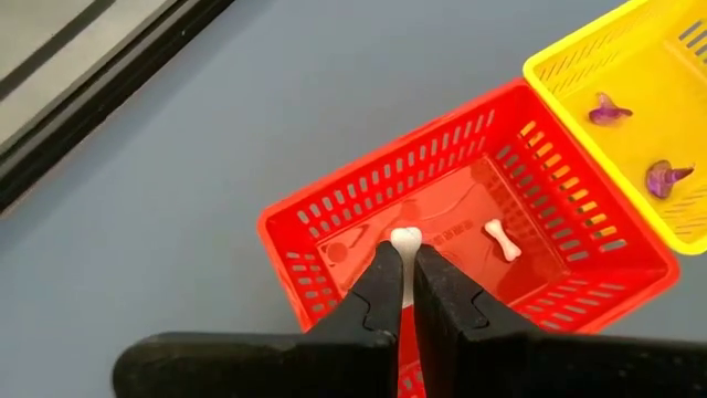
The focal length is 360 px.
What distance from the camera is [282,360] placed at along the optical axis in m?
0.035

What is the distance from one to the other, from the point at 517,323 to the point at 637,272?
14.2cm

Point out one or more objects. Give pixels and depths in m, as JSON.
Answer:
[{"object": "small white bone", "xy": [405, 238], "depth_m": 0.105}, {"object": "red basket", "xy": [464, 221], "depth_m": 0.214}, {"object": "yellow basket", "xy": [630, 122], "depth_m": 0.224}]

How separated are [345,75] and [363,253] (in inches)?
4.90

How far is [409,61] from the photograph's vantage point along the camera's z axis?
0.248 m

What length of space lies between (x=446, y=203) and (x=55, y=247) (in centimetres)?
25.1

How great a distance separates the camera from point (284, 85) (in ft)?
0.819

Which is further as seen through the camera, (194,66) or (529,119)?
(194,66)

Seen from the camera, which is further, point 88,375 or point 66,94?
point 66,94

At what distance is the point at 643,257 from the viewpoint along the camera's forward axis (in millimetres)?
158

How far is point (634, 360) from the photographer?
3.4 cm

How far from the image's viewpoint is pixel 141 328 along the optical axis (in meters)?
0.212

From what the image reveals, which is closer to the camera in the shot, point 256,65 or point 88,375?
point 88,375

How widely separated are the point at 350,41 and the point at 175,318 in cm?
21.7

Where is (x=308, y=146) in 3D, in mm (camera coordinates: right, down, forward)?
(-32, -37, 237)

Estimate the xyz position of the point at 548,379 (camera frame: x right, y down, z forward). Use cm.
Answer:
(1.9, 1.7, 3.5)

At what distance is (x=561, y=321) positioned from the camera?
0.161 m

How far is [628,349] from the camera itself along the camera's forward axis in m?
0.034
